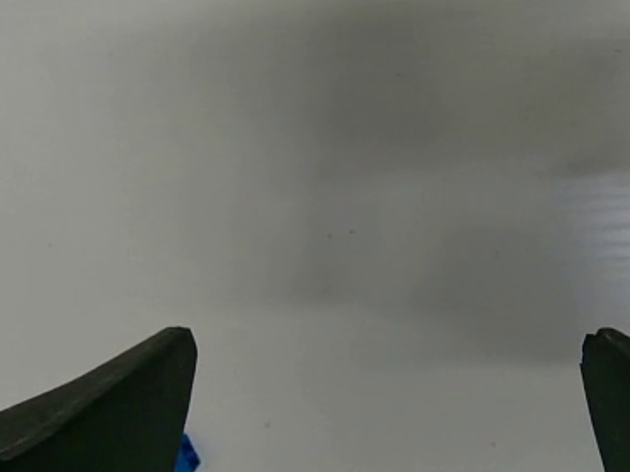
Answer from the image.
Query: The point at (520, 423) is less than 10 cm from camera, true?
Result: No
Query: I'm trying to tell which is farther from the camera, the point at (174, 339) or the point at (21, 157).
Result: The point at (21, 157)
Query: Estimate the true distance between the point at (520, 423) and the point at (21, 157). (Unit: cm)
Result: ~19.3 cm
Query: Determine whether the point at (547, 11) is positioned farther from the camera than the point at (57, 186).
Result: No
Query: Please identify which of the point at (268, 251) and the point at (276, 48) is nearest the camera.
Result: The point at (276, 48)
